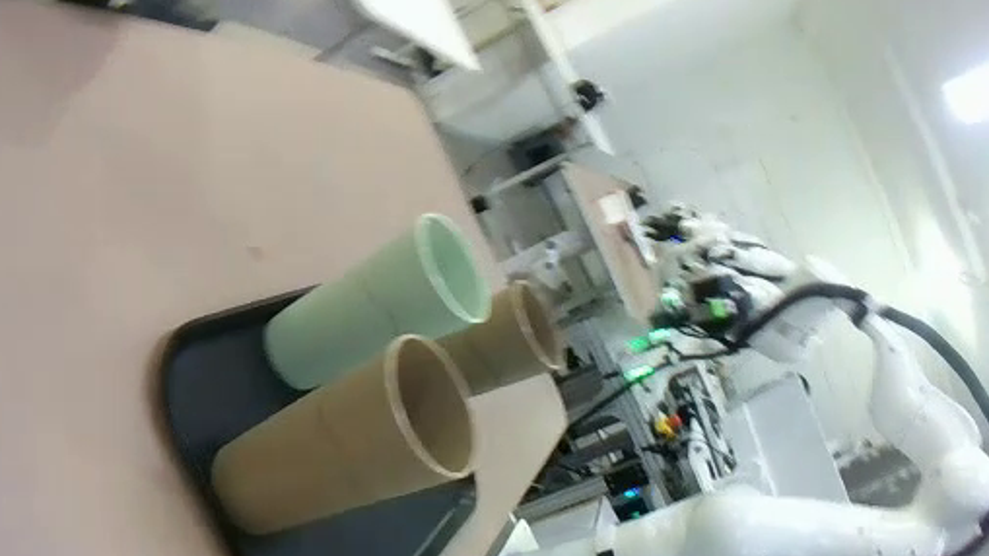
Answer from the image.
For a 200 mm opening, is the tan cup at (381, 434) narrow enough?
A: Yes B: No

A: Yes

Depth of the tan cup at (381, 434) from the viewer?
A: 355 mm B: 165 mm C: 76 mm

A: 355 mm

